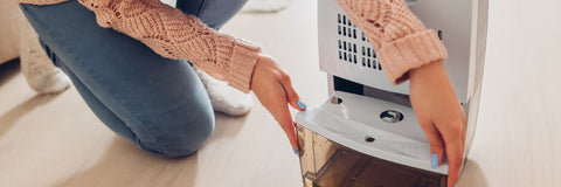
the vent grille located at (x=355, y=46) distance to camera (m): 1.193
